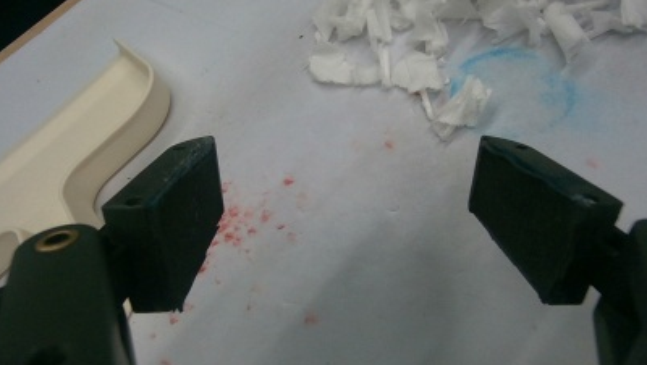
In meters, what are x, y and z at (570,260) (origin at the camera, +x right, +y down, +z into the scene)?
(0.049, 0.016, 0.068)

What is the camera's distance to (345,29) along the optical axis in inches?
7.41

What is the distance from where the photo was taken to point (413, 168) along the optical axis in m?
0.137

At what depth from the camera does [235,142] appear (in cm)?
17.4

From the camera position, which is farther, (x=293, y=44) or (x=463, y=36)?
(x=293, y=44)

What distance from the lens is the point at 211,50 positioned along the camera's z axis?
22.3 cm

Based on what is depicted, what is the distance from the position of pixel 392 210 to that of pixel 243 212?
0.208 feet

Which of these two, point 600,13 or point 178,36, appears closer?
point 600,13

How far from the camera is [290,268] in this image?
132 mm

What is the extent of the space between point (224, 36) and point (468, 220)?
190mm

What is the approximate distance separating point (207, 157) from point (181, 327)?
0.074 metres

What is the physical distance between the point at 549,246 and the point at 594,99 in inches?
3.52

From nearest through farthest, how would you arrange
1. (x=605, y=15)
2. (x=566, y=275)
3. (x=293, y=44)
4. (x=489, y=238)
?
(x=566, y=275) < (x=489, y=238) < (x=605, y=15) < (x=293, y=44)

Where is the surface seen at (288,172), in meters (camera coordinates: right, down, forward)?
(-0.015, -0.005, 0.155)

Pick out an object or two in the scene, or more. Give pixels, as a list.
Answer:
- faint blue ring (516, 84)

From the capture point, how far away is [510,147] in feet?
0.279

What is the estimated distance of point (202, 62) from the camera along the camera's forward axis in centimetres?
22.0

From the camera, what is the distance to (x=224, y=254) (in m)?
0.144
